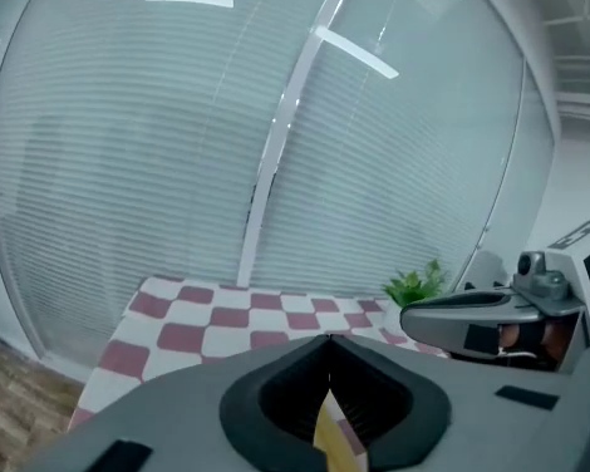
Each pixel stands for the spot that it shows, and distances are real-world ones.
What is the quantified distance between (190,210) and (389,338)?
0.635 metres

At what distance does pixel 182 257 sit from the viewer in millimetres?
499

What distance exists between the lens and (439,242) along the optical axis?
68.0cm

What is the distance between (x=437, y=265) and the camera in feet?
1.495

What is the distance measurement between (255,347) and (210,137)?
474mm

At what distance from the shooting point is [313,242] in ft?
1.859

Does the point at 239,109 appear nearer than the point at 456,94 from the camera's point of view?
Yes

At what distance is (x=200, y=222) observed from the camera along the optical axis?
480mm

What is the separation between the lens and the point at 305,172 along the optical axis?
493mm

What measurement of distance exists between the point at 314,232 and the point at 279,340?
31.0cm

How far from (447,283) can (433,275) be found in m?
0.574

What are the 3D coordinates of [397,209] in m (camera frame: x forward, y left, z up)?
(0.582, -0.346, 0.096)

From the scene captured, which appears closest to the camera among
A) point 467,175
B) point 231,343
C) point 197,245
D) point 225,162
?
point 231,343

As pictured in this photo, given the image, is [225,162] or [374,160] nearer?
[225,162]

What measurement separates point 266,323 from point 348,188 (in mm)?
422

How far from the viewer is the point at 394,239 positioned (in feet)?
2.039

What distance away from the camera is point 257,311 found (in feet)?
1.476

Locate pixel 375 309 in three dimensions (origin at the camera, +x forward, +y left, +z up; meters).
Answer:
(0.574, -0.269, -0.251)

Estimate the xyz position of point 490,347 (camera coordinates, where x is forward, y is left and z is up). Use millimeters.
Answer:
(74, -127, -75)

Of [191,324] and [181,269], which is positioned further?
[181,269]

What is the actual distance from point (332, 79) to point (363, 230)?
1.482 feet

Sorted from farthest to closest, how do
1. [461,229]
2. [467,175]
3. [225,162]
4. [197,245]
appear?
[461,229] → [467,175] → [197,245] → [225,162]

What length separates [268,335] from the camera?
15.12 inches
